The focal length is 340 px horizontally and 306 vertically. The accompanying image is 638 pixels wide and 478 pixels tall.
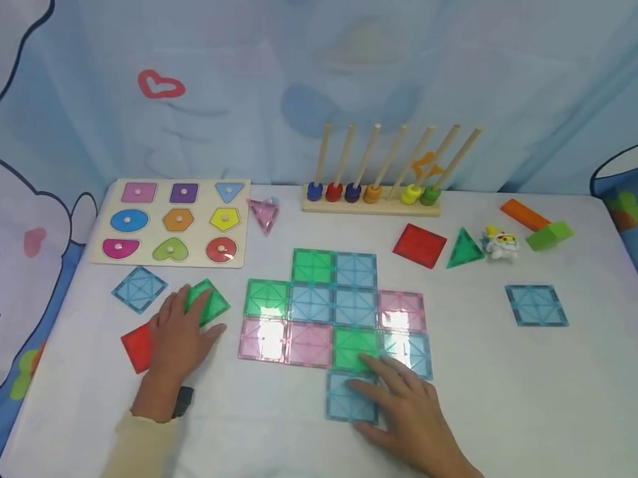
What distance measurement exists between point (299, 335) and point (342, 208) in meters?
0.288

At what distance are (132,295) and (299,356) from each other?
1.046 ft

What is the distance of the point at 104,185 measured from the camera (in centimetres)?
65.0

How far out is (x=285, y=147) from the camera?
610 mm

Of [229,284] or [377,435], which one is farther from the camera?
[229,284]

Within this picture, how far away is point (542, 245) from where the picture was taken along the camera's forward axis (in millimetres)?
658

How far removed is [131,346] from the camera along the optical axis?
52.4 centimetres

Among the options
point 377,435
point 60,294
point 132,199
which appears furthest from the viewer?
point 132,199

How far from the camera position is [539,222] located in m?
0.690

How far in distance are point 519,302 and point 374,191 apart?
0.312 m

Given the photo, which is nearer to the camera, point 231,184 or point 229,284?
point 229,284

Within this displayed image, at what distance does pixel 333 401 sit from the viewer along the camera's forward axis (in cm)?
51.9

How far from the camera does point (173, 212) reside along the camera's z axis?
65.1 centimetres

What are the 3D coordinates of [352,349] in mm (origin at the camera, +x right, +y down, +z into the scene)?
(51, 197, 560)

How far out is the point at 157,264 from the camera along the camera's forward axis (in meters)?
0.597

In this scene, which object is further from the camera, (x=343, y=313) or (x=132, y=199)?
(x=132, y=199)

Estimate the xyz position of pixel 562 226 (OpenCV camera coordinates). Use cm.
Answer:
(39.2, -2.2, 63.0)

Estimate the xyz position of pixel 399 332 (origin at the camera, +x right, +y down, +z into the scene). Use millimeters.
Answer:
(128, 170, 582)

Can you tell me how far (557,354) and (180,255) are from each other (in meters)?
0.639

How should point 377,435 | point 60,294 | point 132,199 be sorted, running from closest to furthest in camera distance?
point 377,435, point 60,294, point 132,199

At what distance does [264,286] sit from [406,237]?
11.11 inches

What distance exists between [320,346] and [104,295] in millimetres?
397

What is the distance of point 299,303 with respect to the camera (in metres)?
0.589
